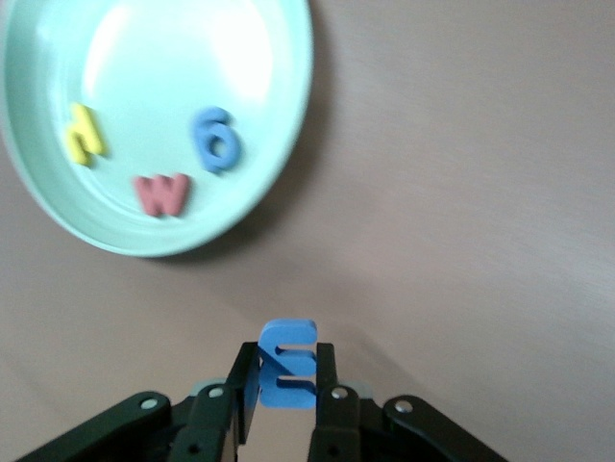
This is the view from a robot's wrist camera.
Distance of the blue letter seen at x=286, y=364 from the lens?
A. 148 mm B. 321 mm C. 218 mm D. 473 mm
A. 148 mm

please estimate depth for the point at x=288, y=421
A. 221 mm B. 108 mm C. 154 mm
A. 221 mm

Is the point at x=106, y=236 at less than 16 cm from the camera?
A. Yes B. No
B. No

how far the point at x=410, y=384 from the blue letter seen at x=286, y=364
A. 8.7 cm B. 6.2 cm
A. 8.7 cm

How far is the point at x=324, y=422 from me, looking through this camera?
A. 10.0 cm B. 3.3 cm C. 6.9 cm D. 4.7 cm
A. 10.0 cm

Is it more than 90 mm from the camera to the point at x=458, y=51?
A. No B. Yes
B. Yes

